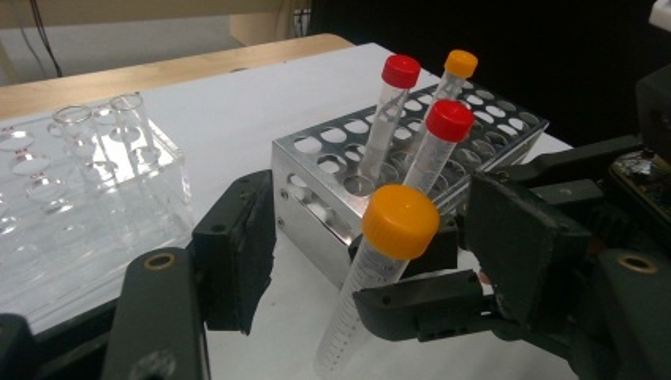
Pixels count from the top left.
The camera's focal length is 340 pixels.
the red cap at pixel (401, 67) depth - 196mm
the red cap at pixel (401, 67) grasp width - 20mm
